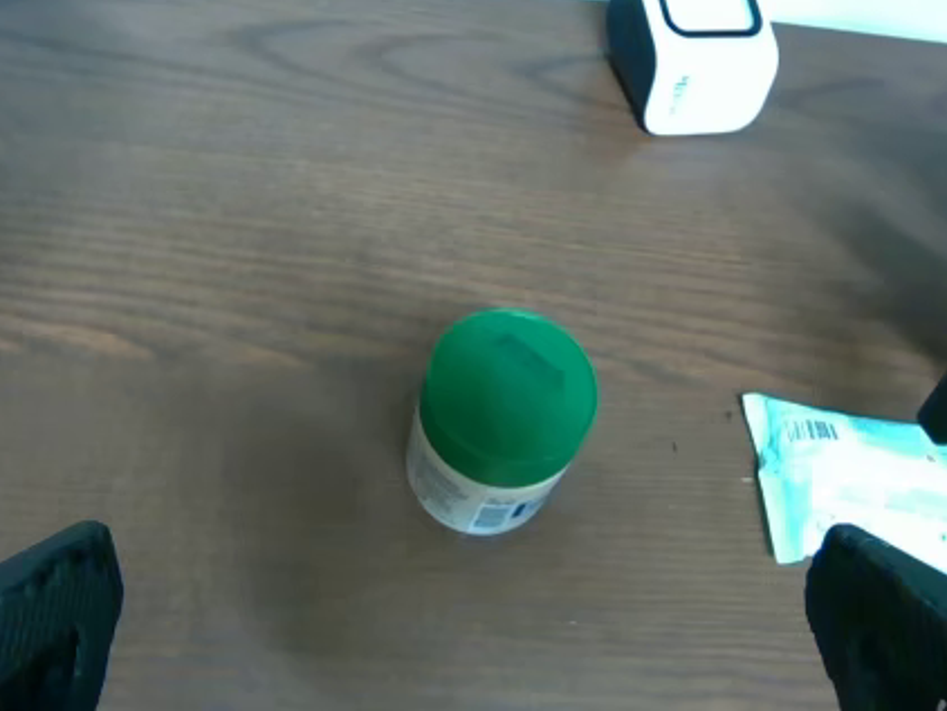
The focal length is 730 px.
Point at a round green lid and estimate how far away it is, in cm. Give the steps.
Pixel: (510, 386)
Edge pixels: (467, 476), (546, 320)
Apparent size = sqrt((546 - 467)^2 + (476 - 320)^2) = 175 px
Actual size: about 6.8 cm
Distance from the camera = focal length * actual size / apparent size = 730 * 6.8 / 175 = 28.4 cm
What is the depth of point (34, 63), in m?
0.452
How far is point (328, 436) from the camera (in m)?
0.339
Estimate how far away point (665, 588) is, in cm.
32.1
